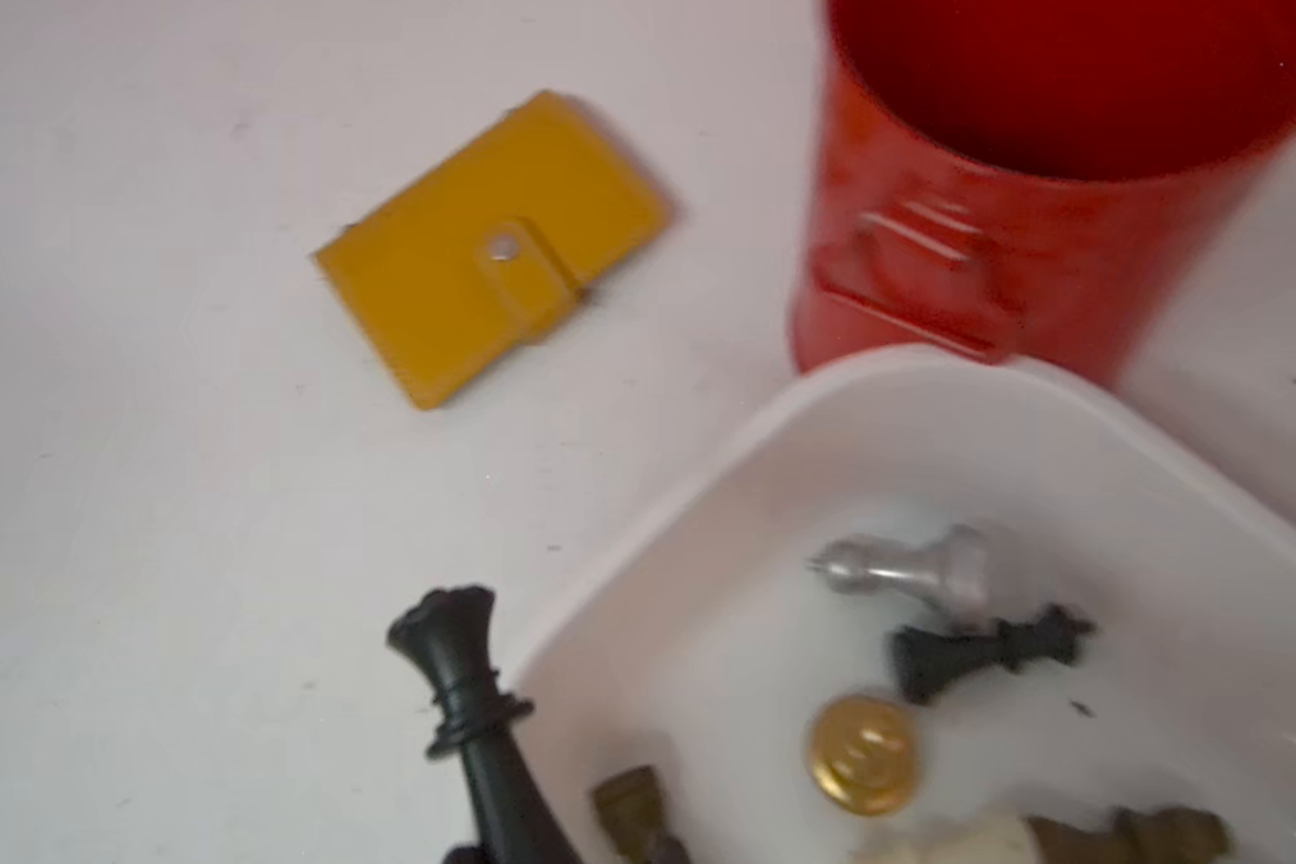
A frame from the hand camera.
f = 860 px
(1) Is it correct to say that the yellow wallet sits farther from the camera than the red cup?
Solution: yes
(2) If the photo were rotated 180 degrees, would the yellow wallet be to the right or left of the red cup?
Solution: right
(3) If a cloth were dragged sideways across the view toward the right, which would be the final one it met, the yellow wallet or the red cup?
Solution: the red cup
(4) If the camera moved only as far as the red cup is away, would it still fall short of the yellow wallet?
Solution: yes
